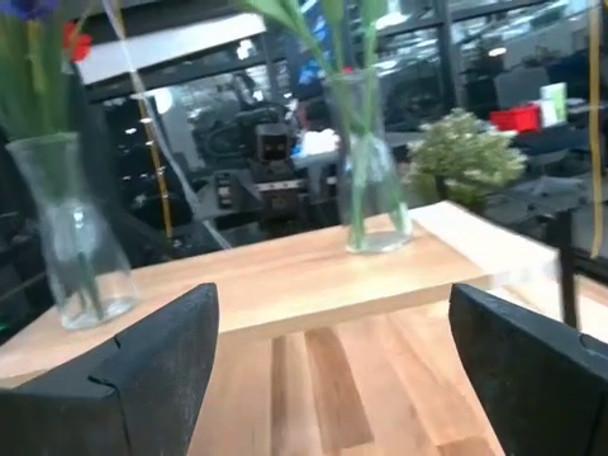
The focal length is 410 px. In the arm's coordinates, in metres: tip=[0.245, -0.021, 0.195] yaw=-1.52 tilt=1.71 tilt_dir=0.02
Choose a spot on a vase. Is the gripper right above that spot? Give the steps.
Vase: pixel (93, 286)
Going straight down, the gripper lands: below the picture
Offset right in the picture ≈ -0.180 m
Offset up in the picture ≈ 0.191 m
Picture right, in the arm's axes = (cos(yaw), sin(yaw)) = (cos(-1.52), sin(-1.52)) = (0.051, -0.999)
Picture up, in the arm's axes = (-sin(yaw), cos(yaw)) = (0.999, 0.051)
Move = offset right · picture right + offset up · picture up = -0.180 · (0.051, -0.999) + 0.191 · (0.999, 0.051) = (0.182, 0.190) m
New position = tip + move = (0.245, -0.021) + (0.182, 0.190) = (0.427, 0.169) m
Length of the move = √(0.182² + 0.190²) = 0.263 m
Lined up (within 0.02 m)? 0.263 ≥ 0.02, so no
